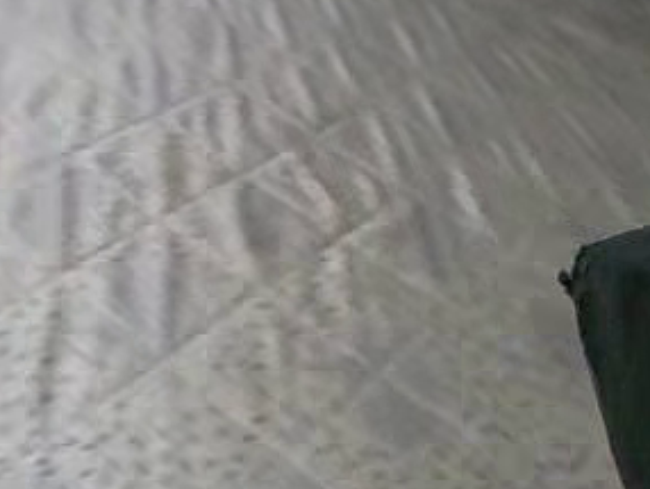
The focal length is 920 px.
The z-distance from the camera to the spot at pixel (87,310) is 0.576 m.
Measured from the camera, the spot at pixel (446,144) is 0.829 m away.
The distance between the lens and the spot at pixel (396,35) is 0.961 m.
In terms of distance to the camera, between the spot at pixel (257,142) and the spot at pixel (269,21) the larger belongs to the spot at pixel (269,21).
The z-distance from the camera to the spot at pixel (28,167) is 0.663 m.
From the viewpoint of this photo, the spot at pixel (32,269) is 0.591 m away.
